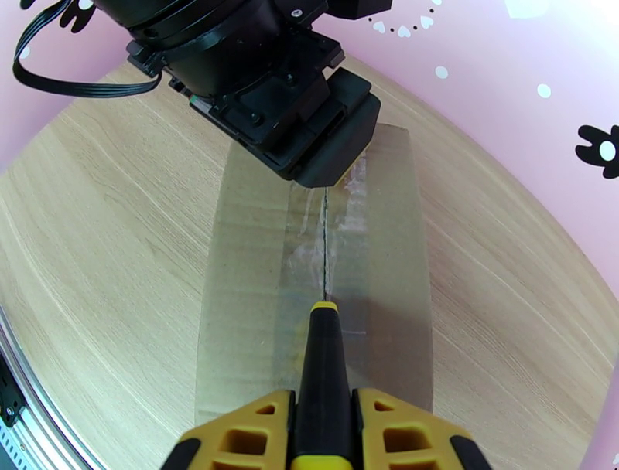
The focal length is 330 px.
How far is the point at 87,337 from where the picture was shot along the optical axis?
277 mm

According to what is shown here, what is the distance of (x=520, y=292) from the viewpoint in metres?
0.399

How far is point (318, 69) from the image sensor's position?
125 millimetres

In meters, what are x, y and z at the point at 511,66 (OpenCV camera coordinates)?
(0.285, -0.260, 0.358)

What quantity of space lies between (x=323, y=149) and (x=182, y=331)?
0.250 meters

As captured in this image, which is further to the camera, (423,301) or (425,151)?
(425,151)

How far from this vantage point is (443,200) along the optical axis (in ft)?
1.409

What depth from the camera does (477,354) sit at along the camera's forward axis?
0.353 metres

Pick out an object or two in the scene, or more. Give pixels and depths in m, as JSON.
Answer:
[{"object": "utility knife", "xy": [323, 362], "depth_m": 0.091}]

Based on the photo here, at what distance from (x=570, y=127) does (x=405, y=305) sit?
432 millimetres

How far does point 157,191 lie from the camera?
35.8 centimetres

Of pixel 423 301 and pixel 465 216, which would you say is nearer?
pixel 423 301

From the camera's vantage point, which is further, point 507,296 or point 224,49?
point 507,296

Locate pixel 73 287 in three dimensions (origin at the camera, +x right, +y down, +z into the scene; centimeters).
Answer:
(-29.0, 5.4, 29.3)

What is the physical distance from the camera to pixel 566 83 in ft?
1.009

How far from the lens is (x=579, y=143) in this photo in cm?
35.4

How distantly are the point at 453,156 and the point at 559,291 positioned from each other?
0.953ft

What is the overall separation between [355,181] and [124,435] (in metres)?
0.340
